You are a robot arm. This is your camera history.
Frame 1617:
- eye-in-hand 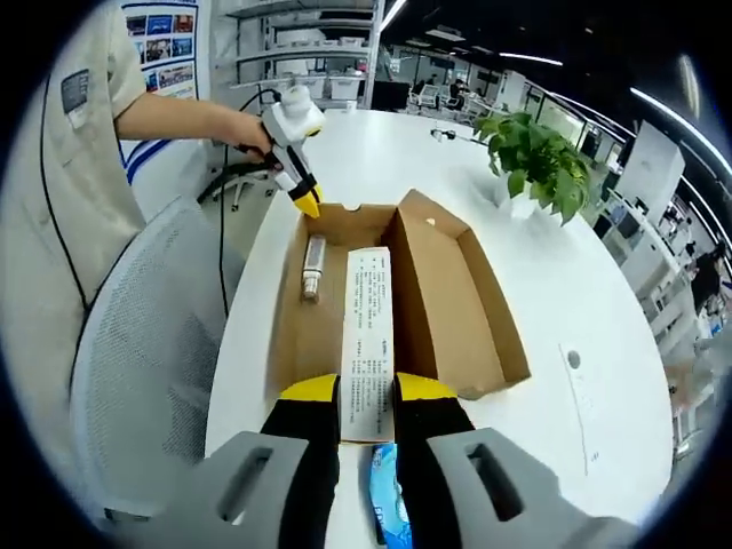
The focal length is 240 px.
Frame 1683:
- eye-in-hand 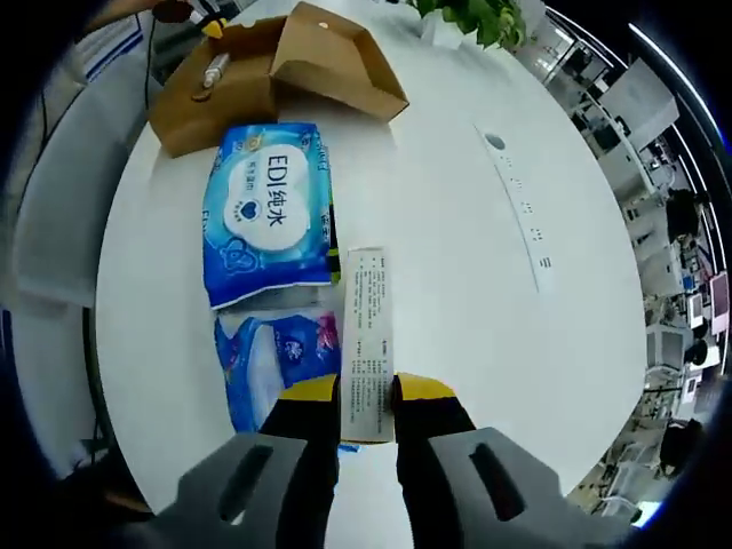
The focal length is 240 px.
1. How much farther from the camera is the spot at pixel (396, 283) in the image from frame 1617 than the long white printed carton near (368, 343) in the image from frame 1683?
9in
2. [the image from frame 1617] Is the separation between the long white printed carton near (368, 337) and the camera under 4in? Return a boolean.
false
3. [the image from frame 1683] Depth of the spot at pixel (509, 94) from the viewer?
around 16in
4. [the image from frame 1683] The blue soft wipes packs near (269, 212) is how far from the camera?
around 7in
